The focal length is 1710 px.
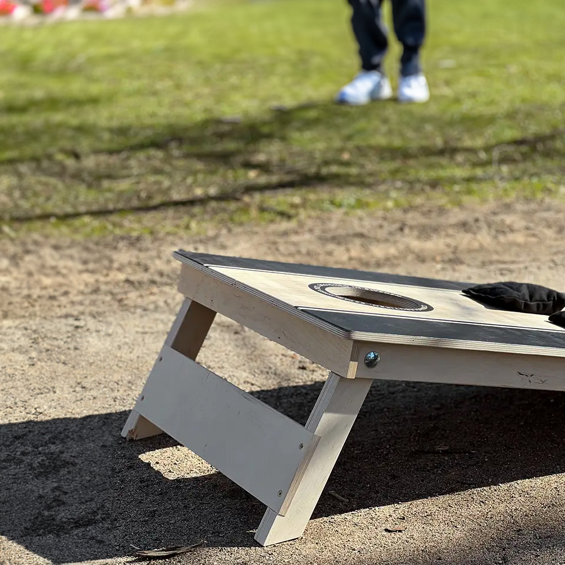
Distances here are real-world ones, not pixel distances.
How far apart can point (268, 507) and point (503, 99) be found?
37.3 feet

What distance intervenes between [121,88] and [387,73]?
9.53 feet

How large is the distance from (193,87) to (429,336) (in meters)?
13.1

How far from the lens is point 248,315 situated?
5.07 metres

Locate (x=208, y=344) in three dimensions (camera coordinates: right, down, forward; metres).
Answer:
(-0.31, 0.26, 7.23)

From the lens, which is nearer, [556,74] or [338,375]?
[338,375]

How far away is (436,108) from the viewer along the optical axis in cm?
1499

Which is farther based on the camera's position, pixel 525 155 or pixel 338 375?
pixel 525 155

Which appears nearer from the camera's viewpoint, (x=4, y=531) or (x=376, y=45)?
(x=4, y=531)

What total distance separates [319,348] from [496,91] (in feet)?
38.9

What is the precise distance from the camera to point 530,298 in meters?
5.88

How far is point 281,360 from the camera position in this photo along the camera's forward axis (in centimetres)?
708

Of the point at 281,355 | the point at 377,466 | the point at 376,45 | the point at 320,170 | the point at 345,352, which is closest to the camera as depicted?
the point at 345,352

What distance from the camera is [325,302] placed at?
16.1 ft

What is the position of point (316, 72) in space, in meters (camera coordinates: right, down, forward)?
(0.37, -2.27, 18.50)

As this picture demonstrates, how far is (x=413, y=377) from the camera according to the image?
4.59 m

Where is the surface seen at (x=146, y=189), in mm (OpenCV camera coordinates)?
(-926, -630, 11648)

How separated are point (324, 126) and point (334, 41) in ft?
28.0

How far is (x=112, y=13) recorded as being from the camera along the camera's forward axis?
30328mm

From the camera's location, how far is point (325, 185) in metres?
11.7

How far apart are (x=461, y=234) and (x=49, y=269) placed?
2.48 metres

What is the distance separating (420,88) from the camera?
50.5 feet

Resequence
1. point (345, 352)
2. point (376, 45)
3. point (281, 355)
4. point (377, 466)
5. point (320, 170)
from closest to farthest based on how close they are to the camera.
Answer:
1. point (345, 352)
2. point (377, 466)
3. point (281, 355)
4. point (320, 170)
5. point (376, 45)
